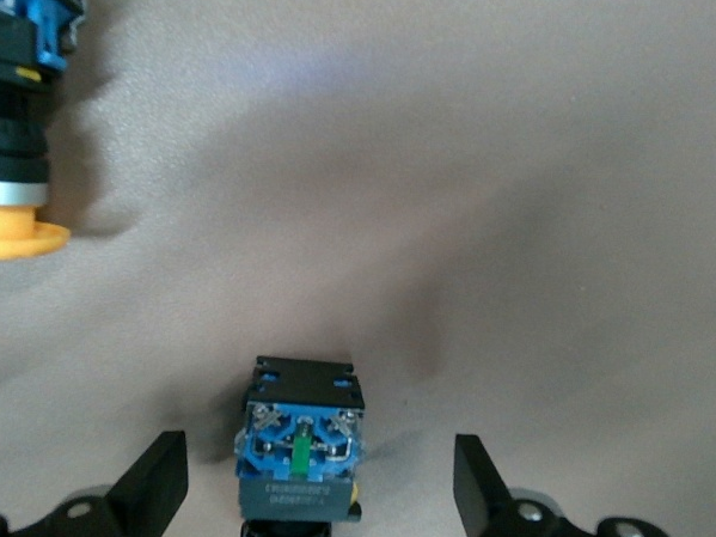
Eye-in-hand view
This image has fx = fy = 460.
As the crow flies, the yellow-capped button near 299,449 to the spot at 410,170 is 8.6cm.
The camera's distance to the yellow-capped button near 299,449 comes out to 12.8cm.
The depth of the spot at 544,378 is 16.1cm.
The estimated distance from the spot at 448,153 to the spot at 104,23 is 9.9cm.
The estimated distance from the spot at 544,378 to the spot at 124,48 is 16.4cm.
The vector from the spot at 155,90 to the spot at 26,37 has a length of 3.0cm.
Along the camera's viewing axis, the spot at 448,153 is 13.8cm out.
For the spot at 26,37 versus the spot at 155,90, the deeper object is the spot at 155,90.
